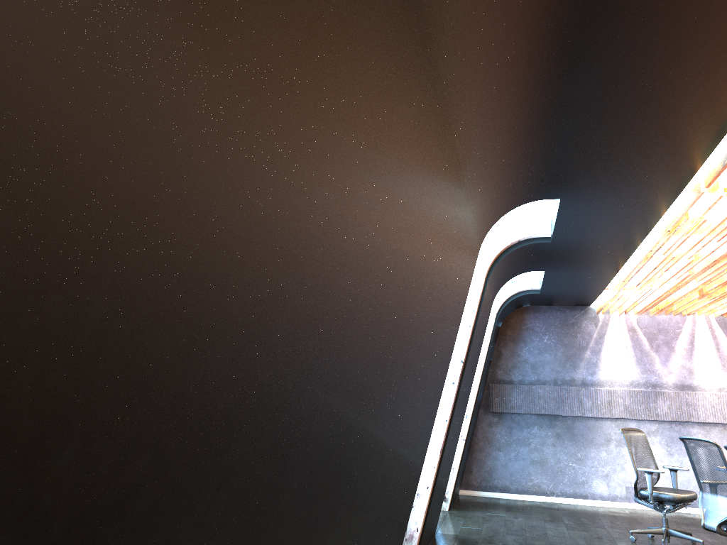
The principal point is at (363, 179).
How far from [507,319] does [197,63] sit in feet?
34.9

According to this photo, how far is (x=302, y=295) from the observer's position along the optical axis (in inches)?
60.0

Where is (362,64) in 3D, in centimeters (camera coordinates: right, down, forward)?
(0, -29, 157)

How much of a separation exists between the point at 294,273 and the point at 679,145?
328 cm

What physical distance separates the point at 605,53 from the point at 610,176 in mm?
1757

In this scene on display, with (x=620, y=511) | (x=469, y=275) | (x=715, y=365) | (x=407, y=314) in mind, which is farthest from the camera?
(x=715, y=365)

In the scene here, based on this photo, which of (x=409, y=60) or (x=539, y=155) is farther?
(x=539, y=155)

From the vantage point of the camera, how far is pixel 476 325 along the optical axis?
6269mm

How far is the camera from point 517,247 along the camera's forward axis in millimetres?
6434

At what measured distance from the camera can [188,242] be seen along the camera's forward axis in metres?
1.00

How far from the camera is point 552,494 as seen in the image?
9.84 m

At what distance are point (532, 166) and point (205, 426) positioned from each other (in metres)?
3.47

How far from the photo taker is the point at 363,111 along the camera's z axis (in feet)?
5.42

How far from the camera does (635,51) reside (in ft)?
9.53

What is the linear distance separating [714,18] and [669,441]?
30.0ft

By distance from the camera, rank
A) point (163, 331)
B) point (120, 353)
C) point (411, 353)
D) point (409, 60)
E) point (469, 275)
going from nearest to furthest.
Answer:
1. point (120, 353)
2. point (163, 331)
3. point (409, 60)
4. point (411, 353)
5. point (469, 275)

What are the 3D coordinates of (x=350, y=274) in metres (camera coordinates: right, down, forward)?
(-0.04, 0.28, 1.86)

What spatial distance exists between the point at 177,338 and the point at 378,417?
188cm

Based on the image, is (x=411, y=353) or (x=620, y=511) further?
(x=620, y=511)

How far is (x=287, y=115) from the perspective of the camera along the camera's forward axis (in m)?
1.23

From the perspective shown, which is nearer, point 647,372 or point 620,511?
point 620,511

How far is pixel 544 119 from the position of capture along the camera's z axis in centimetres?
361

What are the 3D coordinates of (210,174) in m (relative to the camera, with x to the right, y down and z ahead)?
(-0.25, -0.01, 1.02)
